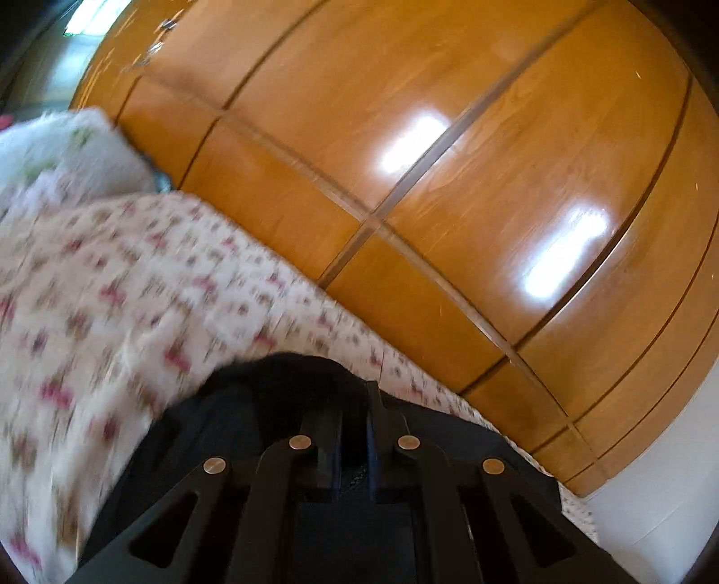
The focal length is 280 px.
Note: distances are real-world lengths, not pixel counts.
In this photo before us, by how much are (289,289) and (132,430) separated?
0.29 m

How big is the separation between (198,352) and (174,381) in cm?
4.2

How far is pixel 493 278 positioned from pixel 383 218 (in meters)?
0.22

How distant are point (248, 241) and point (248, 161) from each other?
15.9 centimetres

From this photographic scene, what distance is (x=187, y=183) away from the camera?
1.444ft

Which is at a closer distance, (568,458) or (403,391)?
(403,391)

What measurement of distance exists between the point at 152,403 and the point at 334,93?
487 mm

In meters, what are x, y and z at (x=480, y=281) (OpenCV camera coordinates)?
(0.227, -0.056, 0.455)

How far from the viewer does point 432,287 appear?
47.3 cm

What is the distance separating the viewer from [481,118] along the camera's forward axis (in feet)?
1.10

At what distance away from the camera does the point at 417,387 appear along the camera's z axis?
0.43 meters

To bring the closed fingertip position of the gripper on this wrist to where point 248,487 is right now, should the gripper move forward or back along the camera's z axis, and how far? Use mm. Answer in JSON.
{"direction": "back", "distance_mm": 72}

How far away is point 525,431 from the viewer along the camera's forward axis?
583 millimetres

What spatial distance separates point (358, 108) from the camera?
361mm

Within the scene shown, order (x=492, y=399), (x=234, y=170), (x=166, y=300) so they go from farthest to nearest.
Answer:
(x=492, y=399), (x=234, y=170), (x=166, y=300)

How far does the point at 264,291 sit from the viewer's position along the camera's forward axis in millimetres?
346

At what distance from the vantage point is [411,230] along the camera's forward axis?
17.25 inches

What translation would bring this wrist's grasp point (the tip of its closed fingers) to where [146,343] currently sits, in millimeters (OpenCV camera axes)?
(-166, -10, 47)

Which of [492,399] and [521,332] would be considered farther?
[492,399]

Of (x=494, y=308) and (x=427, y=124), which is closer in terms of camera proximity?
(x=427, y=124)

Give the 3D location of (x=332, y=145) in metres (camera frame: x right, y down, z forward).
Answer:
(-0.032, -0.275, 0.395)

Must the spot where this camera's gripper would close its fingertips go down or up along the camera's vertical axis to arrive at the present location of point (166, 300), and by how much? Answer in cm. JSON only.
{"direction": "up", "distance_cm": 4.7}

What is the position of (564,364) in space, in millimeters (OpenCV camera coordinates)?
(487, 118, 492)

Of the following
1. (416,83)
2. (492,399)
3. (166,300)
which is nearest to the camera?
(166,300)

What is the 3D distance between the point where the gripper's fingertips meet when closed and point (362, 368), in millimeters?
247

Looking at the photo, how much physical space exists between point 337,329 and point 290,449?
1.094 feet

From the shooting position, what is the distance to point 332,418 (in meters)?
0.09
